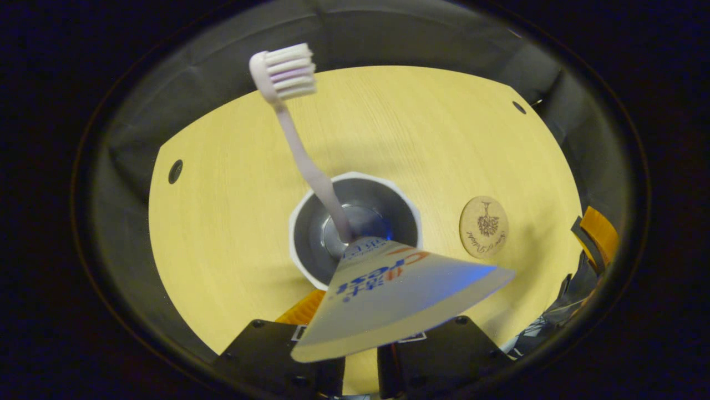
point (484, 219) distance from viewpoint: 0.199 metres.
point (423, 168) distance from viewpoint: 0.208 metres.
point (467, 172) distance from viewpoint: 0.209 metres.
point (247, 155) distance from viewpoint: 0.214 metres.
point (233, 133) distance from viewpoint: 0.225 metres.
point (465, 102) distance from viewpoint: 0.245 metres.
